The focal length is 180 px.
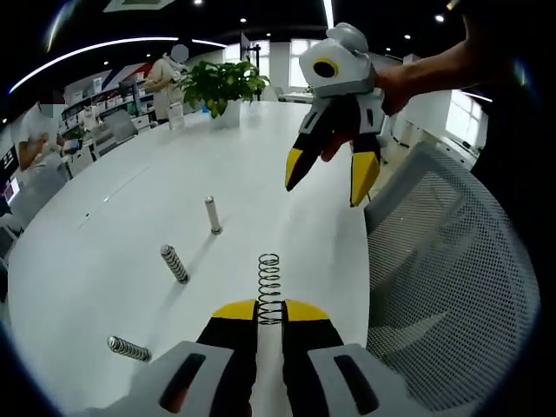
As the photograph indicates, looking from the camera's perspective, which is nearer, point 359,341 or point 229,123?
point 359,341

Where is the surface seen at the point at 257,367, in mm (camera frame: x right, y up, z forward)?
(-15, -139, 127)

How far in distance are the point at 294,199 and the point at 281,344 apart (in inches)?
9.23

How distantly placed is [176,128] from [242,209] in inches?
31.33

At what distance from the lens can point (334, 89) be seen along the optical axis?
162 mm

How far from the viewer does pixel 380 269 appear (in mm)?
231

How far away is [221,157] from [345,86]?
1.250 ft

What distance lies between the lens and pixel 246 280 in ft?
0.660

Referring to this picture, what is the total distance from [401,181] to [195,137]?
0.702 metres

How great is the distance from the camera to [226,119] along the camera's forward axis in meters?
0.693

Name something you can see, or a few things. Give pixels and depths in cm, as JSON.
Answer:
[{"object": "thin steel coil spring", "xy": [270, 276], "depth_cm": 20.6}]

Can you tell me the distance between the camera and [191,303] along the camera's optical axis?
173 millimetres

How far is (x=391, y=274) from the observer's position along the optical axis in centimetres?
20.9

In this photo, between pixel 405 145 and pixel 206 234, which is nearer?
pixel 206 234

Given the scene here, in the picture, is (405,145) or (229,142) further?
(405,145)

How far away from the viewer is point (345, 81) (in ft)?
0.464

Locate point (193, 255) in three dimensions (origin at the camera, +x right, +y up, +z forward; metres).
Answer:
(-0.107, -0.052, 0.224)

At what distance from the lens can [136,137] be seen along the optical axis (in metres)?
0.818
